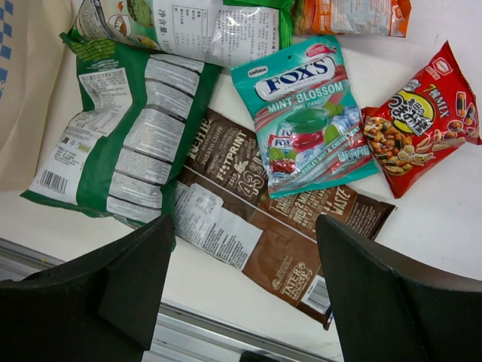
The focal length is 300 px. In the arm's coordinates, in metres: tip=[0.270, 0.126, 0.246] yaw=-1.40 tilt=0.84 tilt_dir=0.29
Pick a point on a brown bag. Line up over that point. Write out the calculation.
Brown bag: pixel (248, 219)
Spot straight below the gripper: (270, 193)
Gap right in the image ≈ -0.028 m
Gap up in the image ≈ -0.033 m
Image right, in the arm's axes = (cos(yaw), sin(yaw)) = (cos(-1.40), sin(-1.40)) = (0.170, -0.985)
Image up, in the arm's axes = (-sin(yaw), cos(yaw)) = (0.985, 0.170)
Move = gap right * image right + gap up * image up = -0.028 * (0.170, -0.985) + (-0.033) * (0.985, 0.170) = (-0.037, 0.022) m
New position = tip + move = (0.270, 0.126) + (-0.037, 0.022) = (0.233, 0.148) m
Length of the move = sqrt((-0.037)^2 + 0.022^2) = 0.043 m
Lined up before the move (within 0.02 m)? 0.043 >= 0.02, so no
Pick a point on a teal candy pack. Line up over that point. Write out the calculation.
Teal candy pack: pixel (309, 114)
Spot straight below the gripper: (270, 193)
Gap right in the image ≈ 0.045 m
Gap up in the image ≈ 0.093 m
Image right, in the arm's axes = (cos(yaw), sin(yaw)) = (cos(-1.40), sin(-1.40)) = (0.170, -0.985)
Image up, in the arm's axes = (-sin(yaw), cos(yaw)) = (0.985, 0.170)
Move = gap right * image right + gap up * image up = 0.045 * (0.170, -0.985) + 0.093 * (0.985, 0.170) = (0.099, -0.029) m
New position = tip + move = (0.270, 0.126) + (0.099, -0.029) = (0.369, 0.097) m
Length of the move = sqrt(0.099^2 + (-0.029)^2) = 0.103 m
Lined up before the move (within 0.02 m)? 0.103 >= 0.02, so no
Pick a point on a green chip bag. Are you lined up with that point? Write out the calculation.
Green chip bag: pixel (123, 128)
Spot straight below the gripper: (270, 193)
Gap right in the image ≈ -0.158 m
Gap up in the image ≈ 0.074 m
Image right, in the arm's axes = (cos(yaw), sin(yaw)) = (cos(-1.40), sin(-1.40)) = (0.170, -0.985)
Image up, in the arm's axes = (-sin(yaw), cos(yaw)) = (0.985, 0.170)
Move = gap right * image right + gap up * image up = -0.158 * (0.170, -0.985) + 0.074 * (0.985, 0.170) = (0.046, 0.168) m
New position = tip + move = (0.270, 0.126) + (0.046, 0.168) = (0.316, 0.294) m
Length of the move = sqrt(0.046^2 + 0.168^2) = 0.174 m
Lined up (within 0.02 m)? 0.174 >= 0.02, so no
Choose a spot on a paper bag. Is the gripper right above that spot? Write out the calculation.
Paper bag: pixel (19, 98)
Spot straight below the gripper: (270, 193)
Gap right in the image ≈ -0.286 m
Gap up in the image ≈ 0.111 m
Image right, in the arm's axes = (cos(yaw), sin(yaw)) = (cos(-1.40), sin(-1.40)) = (0.170, -0.985)
Image up, in the arm's axes = (-sin(yaw), cos(yaw)) = (0.985, 0.170)
Move = gap right * image right + gap up * image up = -0.286 * (0.170, -0.985) + 0.111 * (0.985, 0.170) = (0.061, 0.301) m
New position = tip + move = (0.270, 0.126) + (0.061, 0.301) = (0.331, 0.427) m
Length of the move = sqrt(0.061^2 + 0.301^2) = 0.307 m
Lined up (within 0.02 m)? 0.307 >= 0.02, so no
